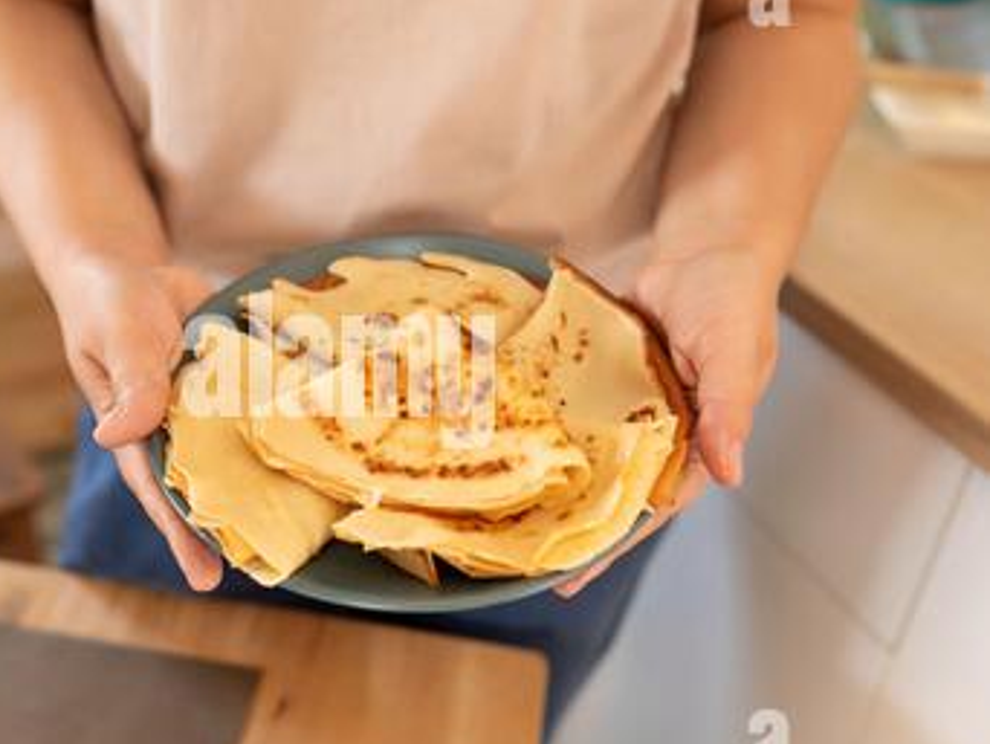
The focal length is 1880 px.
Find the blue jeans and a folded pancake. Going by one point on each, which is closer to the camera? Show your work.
Blue jeans: pixel (519, 623), depth: about 106.8 cm
Folded pancake: pixel (594, 418), depth: about 88.0 cm
Depths: 88.0 < 106.8
Closer: folded pancake
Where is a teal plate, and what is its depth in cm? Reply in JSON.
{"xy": [351, 560], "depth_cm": 84.0}
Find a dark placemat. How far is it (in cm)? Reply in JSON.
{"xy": [15, 725], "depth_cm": 95.1}
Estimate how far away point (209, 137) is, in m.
0.95
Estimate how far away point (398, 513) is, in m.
0.82
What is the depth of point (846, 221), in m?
1.12
